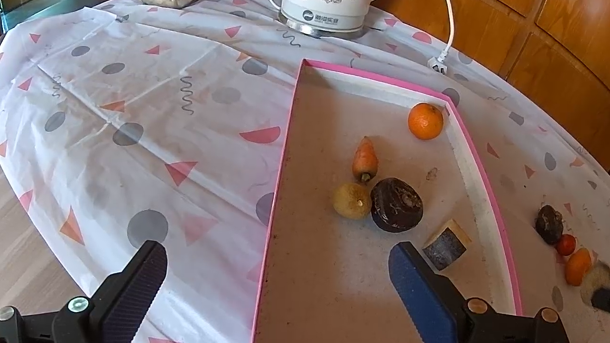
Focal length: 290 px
Real-world size check: is the yellowish fruit @ x=351, y=201 or the dark round fruit @ x=396, y=203 larger? the dark round fruit
How do I get the dark round fruit @ x=396, y=203 to the location of the carrot @ x=365, y=160? Answer in camera directions: left/right, up/down, forward/back. 1.5 centimeters left / 3.1 centimeters up / 3.3 centimeters forward
How must the dark round fruit @ x=396, y=203 translate in the camera frame (left/right, up/down, forward/back) to arrive where the yellowish fruit @ x=351, y=201 is? 3.4 centimeters left / 0.2 centimeters up / 0.1 centimeters forward
